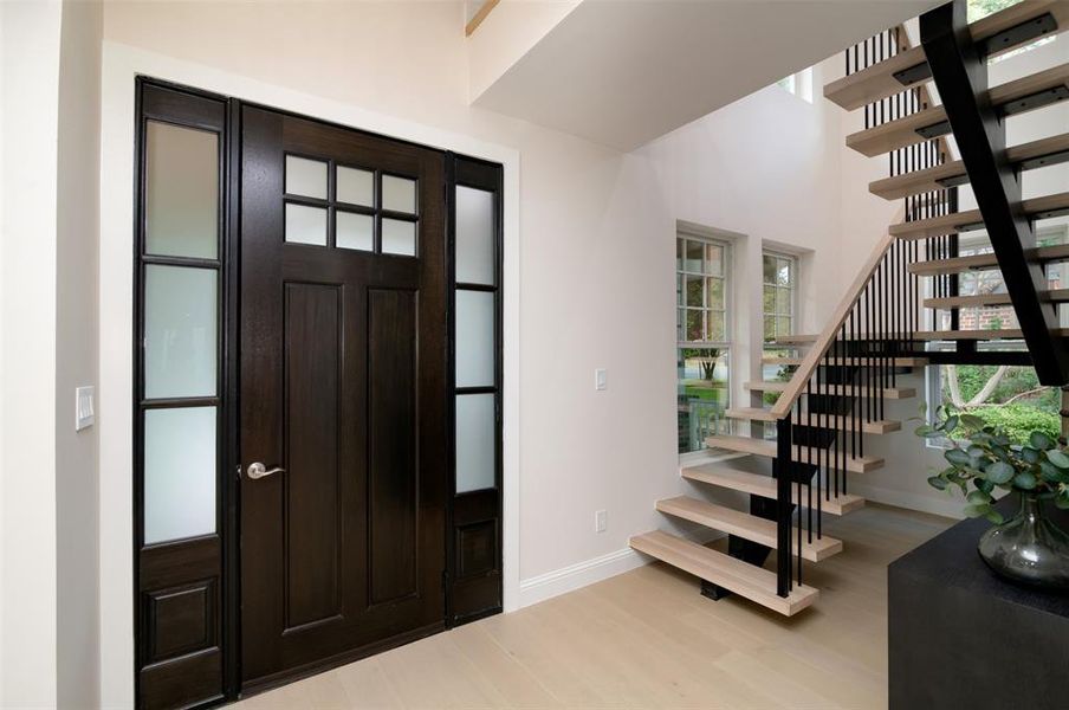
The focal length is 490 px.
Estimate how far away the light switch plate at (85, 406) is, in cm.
152.0
